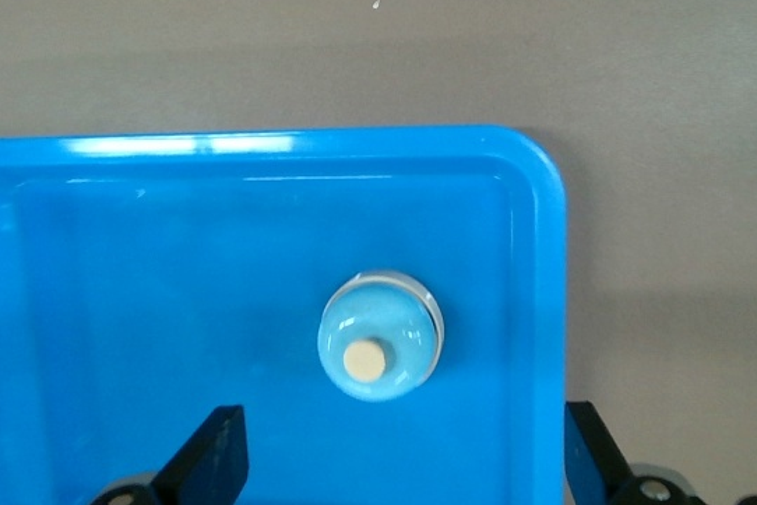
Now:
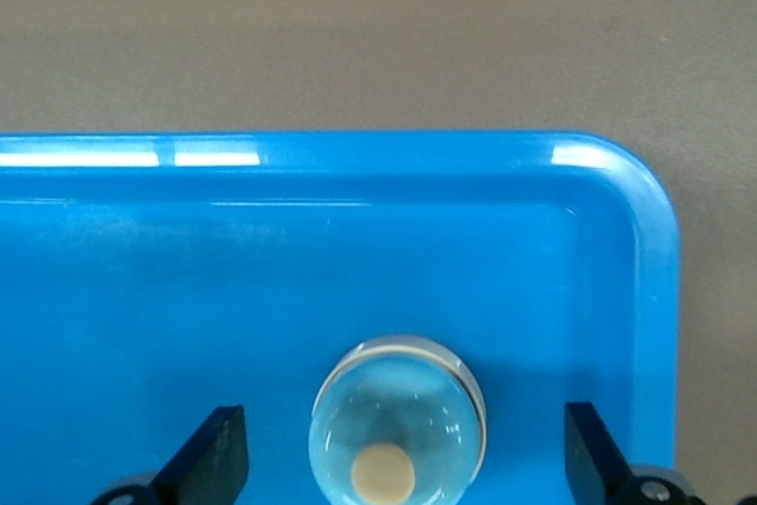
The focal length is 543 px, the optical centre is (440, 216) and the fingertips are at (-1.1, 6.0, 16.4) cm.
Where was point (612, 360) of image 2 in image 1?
[523, 290]
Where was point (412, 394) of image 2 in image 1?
[386, 310]
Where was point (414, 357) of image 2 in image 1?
[389, 285]
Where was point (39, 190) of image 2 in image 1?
[121, 173]
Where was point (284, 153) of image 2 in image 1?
[293, 144]
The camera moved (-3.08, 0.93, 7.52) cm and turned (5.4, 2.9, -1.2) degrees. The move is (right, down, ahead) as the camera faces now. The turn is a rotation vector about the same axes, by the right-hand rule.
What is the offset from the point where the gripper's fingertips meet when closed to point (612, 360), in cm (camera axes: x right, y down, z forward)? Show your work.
In image 1: (523, 290)
Lens distortion: small
Corrected for the turn = (523, 290) rotated by (-5.4, -2.9, 1.2) degrees = (494, 344)
Shift in x = 494 − 612 = -118 px
Pixels from centre = 494 − 440 = 54 px
Depth = (focal length × move right − pixels from centre × move ahead) ÷ shift = (543 × (-3.08) − 54 × 7.52) ÷ (-118) = (-1672.44 − 406.08) ÷ (-118) = -2078.52 ÷ (-118) = 17.6 cm
Right of the camera = (x − centre x) × depth ÷ focal length = (612 − 440) × 17.6 ÷ 543 = 5.6 cm
Down from the camera = (y − centre y) × depth ÷ focal length = (360 − 216) × 17.6 ÷ 543 = 4.7 cm
Offset = (right, down, depth) − fingertips = (5.6, 4.7, 17.6) − (-1.1, 6.0, 16.4) = (6.7, -1.3, 1.2) cm
If I closed now, would that point be between the fingertips? no
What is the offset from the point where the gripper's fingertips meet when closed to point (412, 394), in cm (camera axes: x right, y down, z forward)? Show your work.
In image 1: (386, 310)
Lens distortion: small
Corrected for the turn = (386, 310) rotated by (-5.4, -2.9, 1.2) degrees = (354, 363)
Shift in x = 354 − 412 = -58 px
Pixels from centre = 354 − 440 = -86 px
Depth = (focal length × move right − pixels from centre × move ahead) ÷ shift = (543 × (-3.08) − (-86) × 7.52) ÷ (-58) = (-1672.44 − (-646.72)) ÷ (-58) = -1025.72 ÷ (-58) = 17.7 cm
Right of the camera = (x − centre x) × depth ÷ focal length = (412 − 440) × 17.7 ÷ 543 = -0.9 cm
Down from the camera = (y − centre y) × depth ÷ focal length = (394 − 216) × 17.7 ÷ 543 = 5.8 cm
Offset = (right, down, depth) − fingertips = (-0.9, 5.8, 17.7) − (-1.1, 6.0, 16.4) = (0.2, -0.2, 1.3) cm
If I closed now, would that point be between the fingertips? maybe
